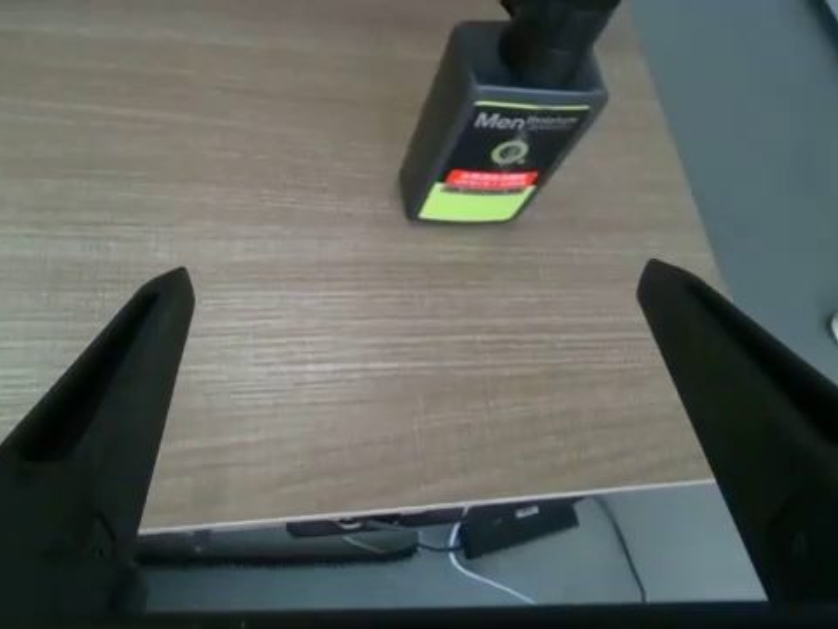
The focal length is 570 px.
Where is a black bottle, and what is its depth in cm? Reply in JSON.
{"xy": [515, 102], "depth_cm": 22.6}
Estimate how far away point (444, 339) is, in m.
0.288
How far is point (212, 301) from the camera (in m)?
0.272
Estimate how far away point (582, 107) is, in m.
0.234
